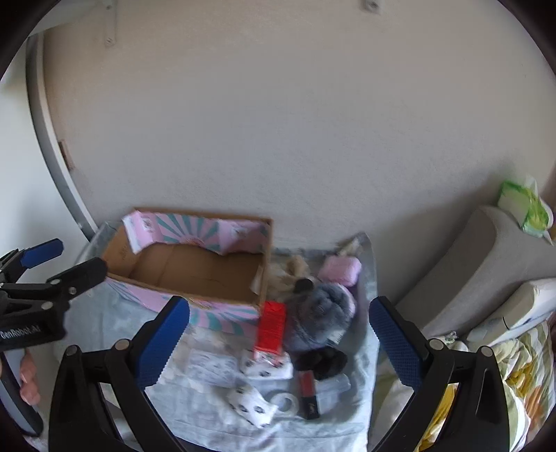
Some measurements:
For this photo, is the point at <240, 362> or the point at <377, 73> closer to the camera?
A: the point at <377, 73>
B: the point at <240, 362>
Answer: A: the point at <377, 73>
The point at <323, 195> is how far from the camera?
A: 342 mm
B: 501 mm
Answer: A: 342 mm
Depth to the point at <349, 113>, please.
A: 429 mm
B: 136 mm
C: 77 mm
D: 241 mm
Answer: D: 241 mm
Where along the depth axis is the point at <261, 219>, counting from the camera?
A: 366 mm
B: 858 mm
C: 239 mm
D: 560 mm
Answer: A: 366 mm
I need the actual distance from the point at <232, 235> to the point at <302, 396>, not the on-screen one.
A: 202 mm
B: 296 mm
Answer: B: 296 mm
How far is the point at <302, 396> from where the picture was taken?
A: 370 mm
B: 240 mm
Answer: B: 240 mm
